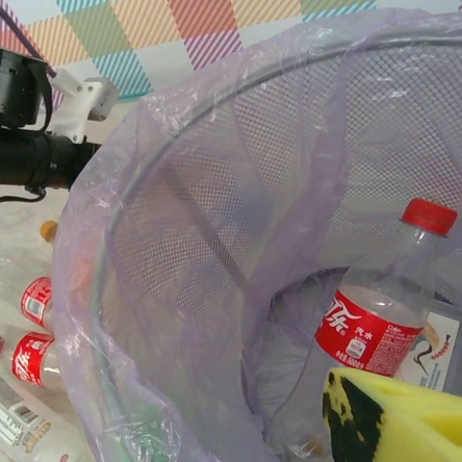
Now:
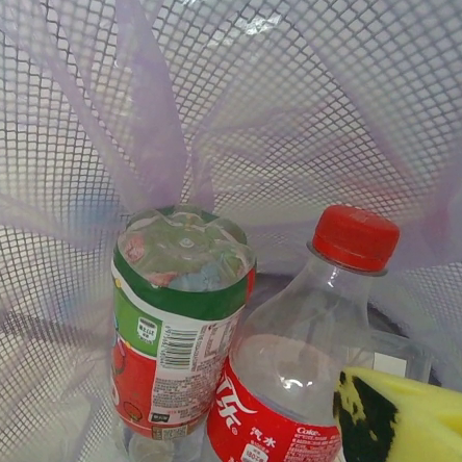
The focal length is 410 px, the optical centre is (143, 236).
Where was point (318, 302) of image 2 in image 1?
[405, 254]
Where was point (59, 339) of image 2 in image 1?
[228, 268]
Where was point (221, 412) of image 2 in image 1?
[331, 324]
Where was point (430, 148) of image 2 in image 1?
out of view
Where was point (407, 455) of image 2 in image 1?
on the gripper
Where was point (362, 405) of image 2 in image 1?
on the gripper
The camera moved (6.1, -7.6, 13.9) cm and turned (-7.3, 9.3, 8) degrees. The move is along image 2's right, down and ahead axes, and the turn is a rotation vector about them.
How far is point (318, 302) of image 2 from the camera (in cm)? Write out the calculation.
Match in image 1: (405, 254)
Lens distortion: small
With the camera's turn undone = (405, 254) rotated by (7.3, -9.3, -8) degrees = (318, 173)
Disparity in y = 173 − 302 = -129 px
Pixels from centre = 173 − 236 = -63 px
Depth = (focal length × move down − pixels from centre × move ahead) / disparity = (410 × (-7.6) − (-63) × 13.9) / (-129) = (-3116 − (-875.7)) / (-129) = -2240.3 / (-129) = 17.4 cm
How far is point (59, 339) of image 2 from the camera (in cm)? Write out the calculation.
Match in image 1: (228, 268)
Lens distortion: small
With the camera's turn undone = (228, 268) rotated by (7.3, -9.3, -8) degrees = (160, 208)
Disparity in y = 208 − 339 = -131 px
Pixels from centre = 208 − 236 = -28 px
Depth = (focal length × move down − pixels from centre × move ahead) / disparity = (410 × (-7.6) − (-28) × 13.9) / (-131) = (-3116 − (-389.2)) / (-131) = -2726.8 / (-131) = 20.8 cm
